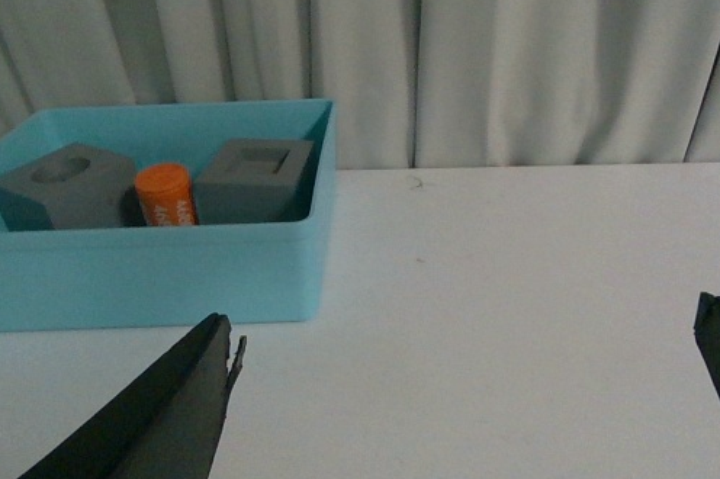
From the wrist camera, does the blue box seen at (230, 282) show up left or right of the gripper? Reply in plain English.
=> From the hand's current position, the blue box seen at (230, 282) is to the left.
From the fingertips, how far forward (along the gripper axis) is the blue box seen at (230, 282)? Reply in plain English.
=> The along-axis distance from the fingertips to the blue box seen at (230, 282) works out to 27.6 centimeters.
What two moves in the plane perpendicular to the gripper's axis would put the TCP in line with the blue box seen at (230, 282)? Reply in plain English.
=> To center the blue box seen at (230, 282) on the tool axis, the gripper moves 13.7 centimeters to the left and 21.9 centimeters down.
